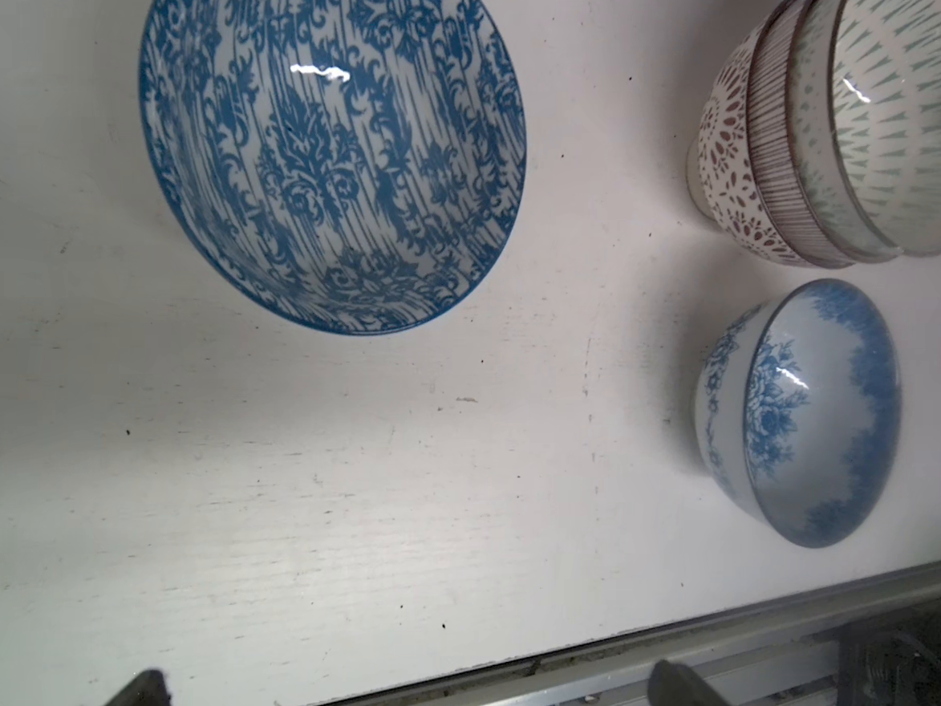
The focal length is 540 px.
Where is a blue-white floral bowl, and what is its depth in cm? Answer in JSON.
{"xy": [334, 107], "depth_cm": 20.2}
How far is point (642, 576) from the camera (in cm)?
28.8
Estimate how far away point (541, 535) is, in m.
0.261
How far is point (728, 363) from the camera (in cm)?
24.7
